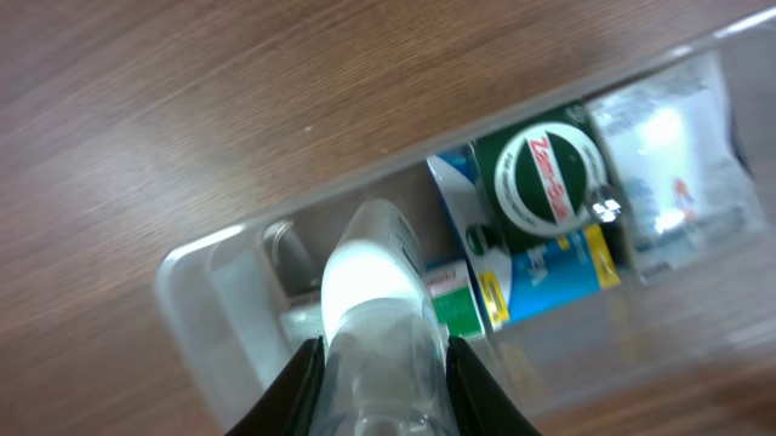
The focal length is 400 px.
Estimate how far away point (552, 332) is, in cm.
27.7
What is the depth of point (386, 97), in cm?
25.3
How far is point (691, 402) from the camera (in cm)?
28.4
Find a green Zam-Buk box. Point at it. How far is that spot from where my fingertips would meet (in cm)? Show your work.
Where the fingertips would meet: at (384, 357), depth ≈ 9.5 cm
Green Zam-Buk box: at (537, 162), depth ≈ 19.6 cm
Ahead = object depth - fingertip depth = 19.6 - 9.5 = 10.1 cm
Right of the fingertips ≈ 7.5 cm
Down from the fingertips ≈ -6.1 cm
Total distance = √(ahead² + right² + down²) = √(10.1² + 7.5² + (-6.1)²) = 14.0 cm
